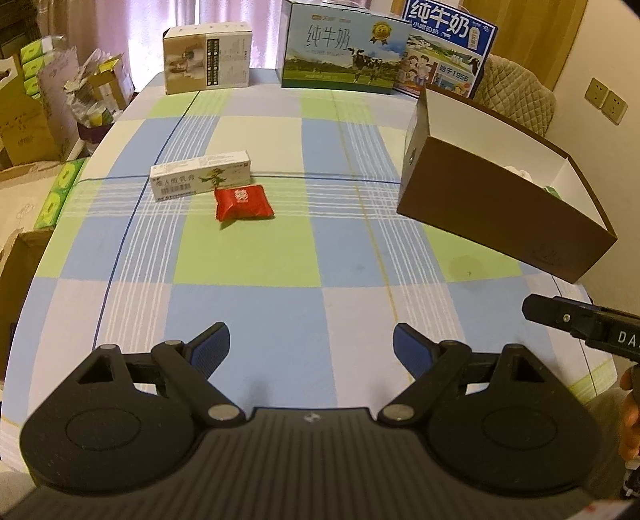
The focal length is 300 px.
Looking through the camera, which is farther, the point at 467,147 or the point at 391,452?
the point at 467,147

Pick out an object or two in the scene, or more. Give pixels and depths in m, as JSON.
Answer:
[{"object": "beige box", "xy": [208, 56], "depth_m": 0.478}, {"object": "long white carton", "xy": [200, 180], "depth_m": 0.343}, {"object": "table", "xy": [280, 259], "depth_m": 0.310}, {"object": "brown open box", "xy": [499, 208], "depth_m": 0.318}, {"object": "red snack packet", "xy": [243, 203], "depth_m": 0.325}]

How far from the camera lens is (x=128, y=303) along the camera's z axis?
0.25 meters

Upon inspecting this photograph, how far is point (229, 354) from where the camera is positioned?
23.9cm

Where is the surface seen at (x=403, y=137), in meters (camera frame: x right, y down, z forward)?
(0.174, -0.226, 0.522)

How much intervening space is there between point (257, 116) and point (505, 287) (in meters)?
0.48

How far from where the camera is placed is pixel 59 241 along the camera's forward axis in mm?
274

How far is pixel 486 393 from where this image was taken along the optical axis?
6.0cm

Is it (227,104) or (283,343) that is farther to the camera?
(227,104)

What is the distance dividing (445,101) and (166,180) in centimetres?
47.4

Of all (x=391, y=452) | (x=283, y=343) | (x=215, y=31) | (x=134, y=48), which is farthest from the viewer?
(x=134, y=48)

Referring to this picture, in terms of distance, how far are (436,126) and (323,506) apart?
589mm

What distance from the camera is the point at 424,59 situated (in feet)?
1.92

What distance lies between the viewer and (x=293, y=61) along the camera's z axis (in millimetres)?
536

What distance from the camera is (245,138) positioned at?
1.450 ft

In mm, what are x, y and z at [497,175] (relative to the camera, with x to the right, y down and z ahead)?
(212, -92, 289)

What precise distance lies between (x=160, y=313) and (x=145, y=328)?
0.069 ft

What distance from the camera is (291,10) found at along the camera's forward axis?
0.44 metres
